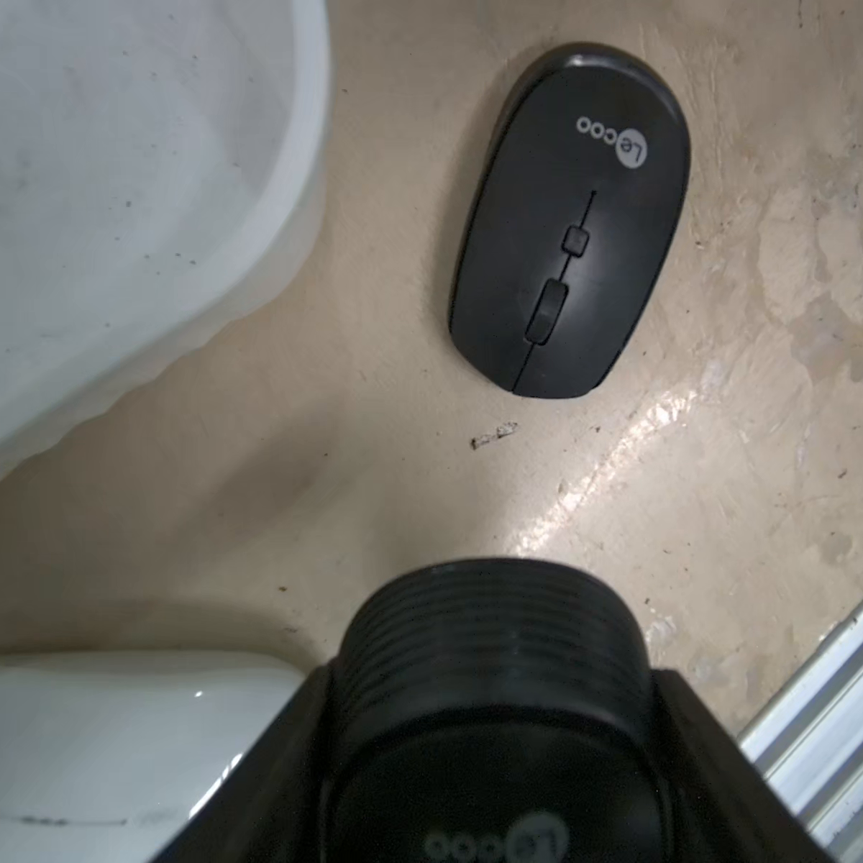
[INFO] measured depth of the black mouse located at (587, 169): 13.1 centimetres
[INFO] width of the black mouse located at (587, 169) in scene: 5.5 centimetres
